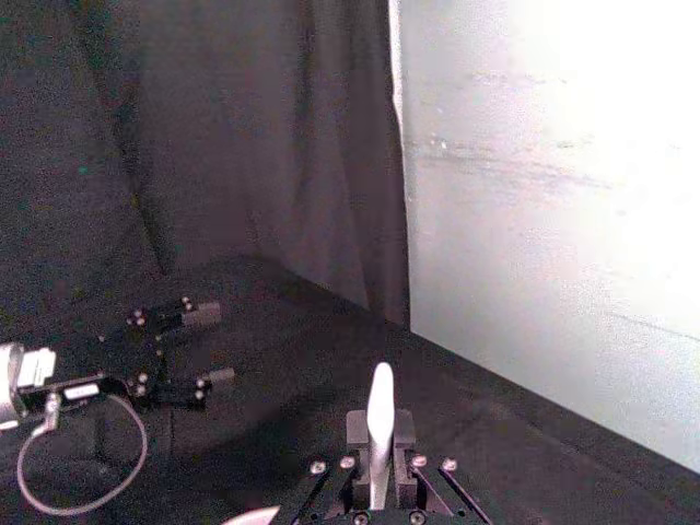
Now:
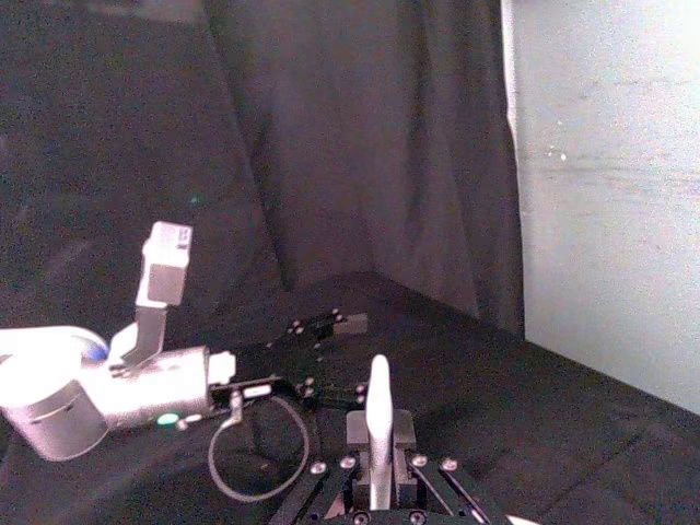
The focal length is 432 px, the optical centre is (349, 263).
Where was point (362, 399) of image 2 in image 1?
[198, 395]
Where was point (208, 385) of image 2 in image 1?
[16, 388]
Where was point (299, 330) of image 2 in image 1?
[140, 322]
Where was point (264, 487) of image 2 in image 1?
[93, 496]
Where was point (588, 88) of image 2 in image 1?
[465, 79]
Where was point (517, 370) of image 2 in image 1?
[382, 355]
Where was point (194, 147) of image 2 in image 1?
[42, 110]
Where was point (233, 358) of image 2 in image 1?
[53, 355]
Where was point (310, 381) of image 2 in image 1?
[143, 378]
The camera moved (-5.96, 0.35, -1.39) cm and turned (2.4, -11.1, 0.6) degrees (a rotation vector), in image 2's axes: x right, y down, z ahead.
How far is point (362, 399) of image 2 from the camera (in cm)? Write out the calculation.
Match in image 1: (198, 395)
Lens distortion: small
Corrected for the turn = (198, 395) rotated by (-2.4, 11.1, -0.6) degrees = (287, 410)
Shift in x = 287 - 362 = -75 px
Pixels from centre = 287 - 349 = -62 px
Depth = (focal length * move right - pixels from centre * move ahead) / shift = (432 * (-5.96) - (-62) * (-1.39)) / (-75) = (-2574.72 - 86.18) / (-75) = -2660.9 / (-75) = 35.5 cm
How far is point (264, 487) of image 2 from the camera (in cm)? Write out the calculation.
Match in image 1: (93, 496)
Lens distortion: small
Corrected for the turn = (93, 496) rotated by (-2.4, 11.1, -0.6) degrees = (194, 500)
Shift in x = 194 - 264 = -70 px
Pixels from centre = 194 - 349 = -155 px
Depth = (focal length * move right - pixels from centre * move ahead) / shift = (432 * (-5.96) - (-155) * (-1.39)) / (-70) = (-2574.72 - 215.45) / (-70) = -2790.17 / (-70) = 39.9 cm
